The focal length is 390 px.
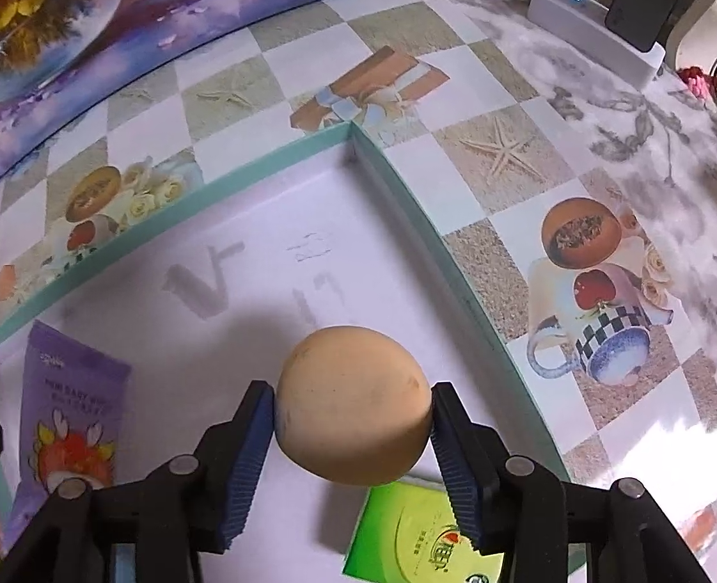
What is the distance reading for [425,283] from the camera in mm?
181

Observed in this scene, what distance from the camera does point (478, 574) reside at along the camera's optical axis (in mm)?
122

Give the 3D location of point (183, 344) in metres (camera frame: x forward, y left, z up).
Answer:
(0.183, 0.088, -0.027)

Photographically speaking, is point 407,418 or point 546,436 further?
point 546,436

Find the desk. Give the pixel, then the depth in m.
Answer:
(551, 48), 0.231 m

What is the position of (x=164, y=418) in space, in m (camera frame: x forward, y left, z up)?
(0.173, 0.097, -0.064)

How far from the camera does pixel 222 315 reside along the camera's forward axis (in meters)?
0.186

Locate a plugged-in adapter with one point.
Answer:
(596, 22)

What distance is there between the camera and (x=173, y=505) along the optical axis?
63 mm

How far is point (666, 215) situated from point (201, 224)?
27.6cm

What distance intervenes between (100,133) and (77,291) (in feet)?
0.466

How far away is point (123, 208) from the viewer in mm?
215

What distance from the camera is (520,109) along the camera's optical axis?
0.214m

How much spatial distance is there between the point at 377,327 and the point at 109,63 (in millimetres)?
295

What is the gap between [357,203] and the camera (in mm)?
199

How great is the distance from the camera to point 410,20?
243mm

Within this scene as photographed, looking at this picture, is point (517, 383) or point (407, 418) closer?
point (407, 418)

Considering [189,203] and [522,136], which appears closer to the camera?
[189,203]

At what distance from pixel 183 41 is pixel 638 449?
1.350ft
